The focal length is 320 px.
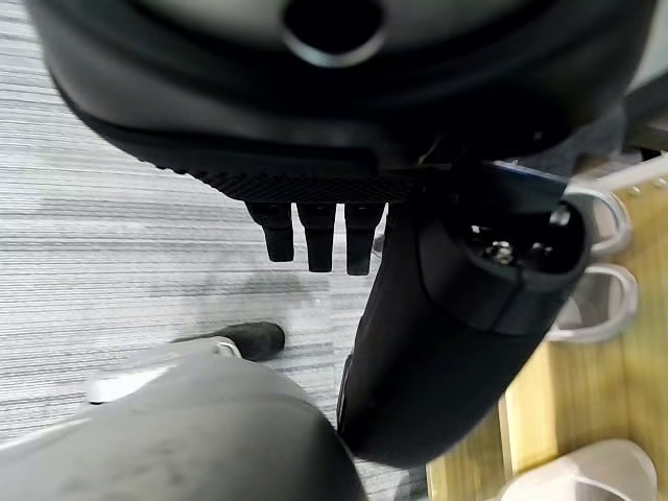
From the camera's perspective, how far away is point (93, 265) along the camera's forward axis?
0.488 meters

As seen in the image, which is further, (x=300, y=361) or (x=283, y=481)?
(x=300, y=361)

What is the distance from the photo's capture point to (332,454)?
0.309 feet

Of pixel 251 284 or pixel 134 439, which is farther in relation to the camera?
pixel 251 284

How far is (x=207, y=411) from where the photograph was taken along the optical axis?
0.338 feet

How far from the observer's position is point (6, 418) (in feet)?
1.473

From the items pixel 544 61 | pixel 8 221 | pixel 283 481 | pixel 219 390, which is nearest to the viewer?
pixel 544 61

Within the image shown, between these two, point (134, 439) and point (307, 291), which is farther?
point (307, 291)

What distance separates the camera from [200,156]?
60mm

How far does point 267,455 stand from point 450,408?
0.168 ft

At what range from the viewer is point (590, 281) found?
34.3 centimetres

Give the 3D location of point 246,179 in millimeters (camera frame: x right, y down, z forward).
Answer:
(-24, -19, 73)

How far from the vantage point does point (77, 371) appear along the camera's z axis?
1.572ft

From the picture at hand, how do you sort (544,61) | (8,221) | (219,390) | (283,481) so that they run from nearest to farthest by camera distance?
(544,61), (283,481), (219,390), (8,221)

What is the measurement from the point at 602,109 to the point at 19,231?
67.3 centimetres

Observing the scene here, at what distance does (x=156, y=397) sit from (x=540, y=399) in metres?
0.387

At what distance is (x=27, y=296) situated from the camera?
46.4 centimetres

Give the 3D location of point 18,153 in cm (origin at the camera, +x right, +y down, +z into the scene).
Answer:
(-49.4, -16.2, 46.2)

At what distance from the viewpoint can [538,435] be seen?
353 millimetres

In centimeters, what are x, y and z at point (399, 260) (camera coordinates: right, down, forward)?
(1.0, -0.1, 6.5)

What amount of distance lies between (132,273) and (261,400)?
0.500 metres

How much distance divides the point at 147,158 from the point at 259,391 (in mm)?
94
